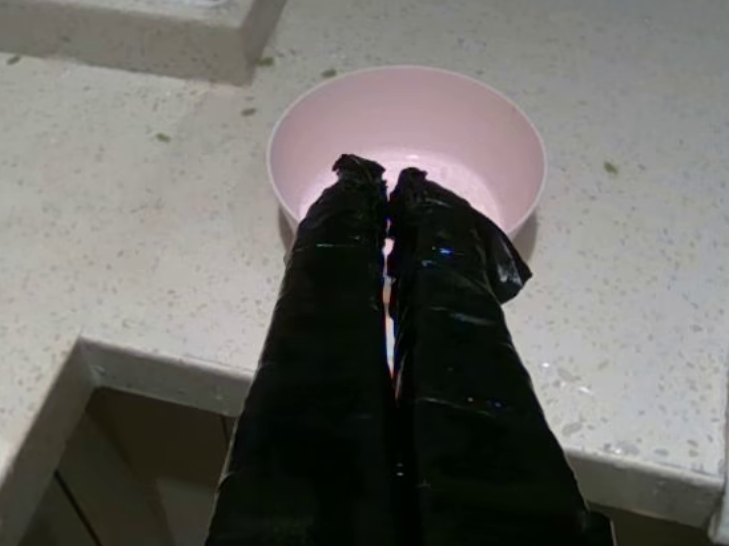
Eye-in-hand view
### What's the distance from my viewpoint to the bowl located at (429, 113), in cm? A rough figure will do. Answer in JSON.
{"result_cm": 44}

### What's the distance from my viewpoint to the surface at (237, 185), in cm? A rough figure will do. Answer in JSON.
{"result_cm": 44}

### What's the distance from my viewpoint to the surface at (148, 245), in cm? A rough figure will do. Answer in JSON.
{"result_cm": 42}

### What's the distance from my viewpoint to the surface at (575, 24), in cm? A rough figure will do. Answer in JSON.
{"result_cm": 53}

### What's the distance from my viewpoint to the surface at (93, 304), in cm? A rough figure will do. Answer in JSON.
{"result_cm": 40}

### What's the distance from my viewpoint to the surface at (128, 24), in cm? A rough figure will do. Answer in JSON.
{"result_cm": 47}

